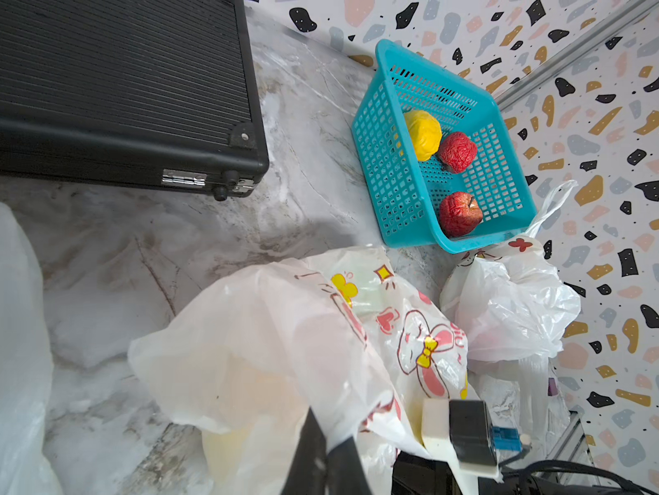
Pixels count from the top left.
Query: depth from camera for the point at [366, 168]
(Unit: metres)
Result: around 0.401m
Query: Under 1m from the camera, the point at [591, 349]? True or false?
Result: true
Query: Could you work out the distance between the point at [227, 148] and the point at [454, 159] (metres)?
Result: around 0.431m
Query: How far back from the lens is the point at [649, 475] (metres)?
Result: around 0.545m
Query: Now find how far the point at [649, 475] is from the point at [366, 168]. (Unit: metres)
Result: around 0.815m
